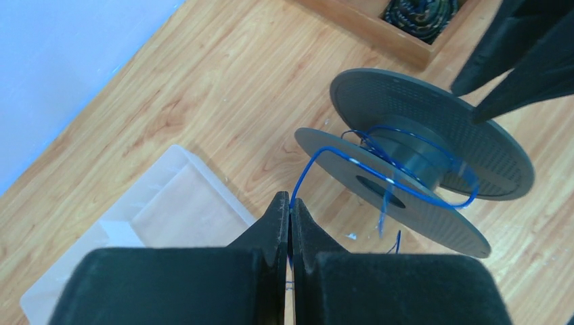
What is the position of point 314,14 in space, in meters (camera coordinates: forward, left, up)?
(0.461, -0.035, 0.239)

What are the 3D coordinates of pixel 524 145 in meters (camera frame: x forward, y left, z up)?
(0.359, -0.289, 0.025)

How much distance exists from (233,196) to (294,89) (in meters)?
0.18

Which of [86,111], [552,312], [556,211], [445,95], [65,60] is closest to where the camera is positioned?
[445,95]

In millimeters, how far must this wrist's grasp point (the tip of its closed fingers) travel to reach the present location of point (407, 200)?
130

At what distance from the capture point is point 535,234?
1.095 feet

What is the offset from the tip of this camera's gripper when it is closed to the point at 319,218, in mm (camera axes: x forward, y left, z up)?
(237, -36, -51)

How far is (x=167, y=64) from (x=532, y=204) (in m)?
0.56

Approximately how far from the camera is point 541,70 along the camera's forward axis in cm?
11.6

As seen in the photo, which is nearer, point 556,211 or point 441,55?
point 556,211

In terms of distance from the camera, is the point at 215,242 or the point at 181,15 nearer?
the point at 215,242

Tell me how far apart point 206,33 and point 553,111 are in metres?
0.52

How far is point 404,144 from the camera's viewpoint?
9.78 inches

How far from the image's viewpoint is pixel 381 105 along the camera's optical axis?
0.25m

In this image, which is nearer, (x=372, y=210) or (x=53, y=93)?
(x=372, y=210)

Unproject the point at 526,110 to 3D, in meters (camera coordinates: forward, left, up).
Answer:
(0.367, -0.298, 0.070)

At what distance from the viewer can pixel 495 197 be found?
0.27m

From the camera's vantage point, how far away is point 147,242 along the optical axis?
422mm

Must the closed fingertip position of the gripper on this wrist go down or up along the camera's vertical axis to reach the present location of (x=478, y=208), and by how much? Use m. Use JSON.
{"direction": "down", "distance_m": 0.034}

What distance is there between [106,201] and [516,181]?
52.1 centimetres

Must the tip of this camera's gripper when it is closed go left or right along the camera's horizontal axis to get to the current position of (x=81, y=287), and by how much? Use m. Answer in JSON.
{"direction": "left", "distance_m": 0.022}

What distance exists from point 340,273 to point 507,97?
0.462ft

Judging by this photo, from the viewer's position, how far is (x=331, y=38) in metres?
0.45

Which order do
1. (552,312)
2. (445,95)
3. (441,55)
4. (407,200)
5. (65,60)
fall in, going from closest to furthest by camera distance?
(445,95) → (407,200) → (552,312) → (441,55) → (65,60)

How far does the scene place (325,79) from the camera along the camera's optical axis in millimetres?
431

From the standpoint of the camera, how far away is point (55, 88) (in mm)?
457

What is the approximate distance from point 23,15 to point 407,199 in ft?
1.69
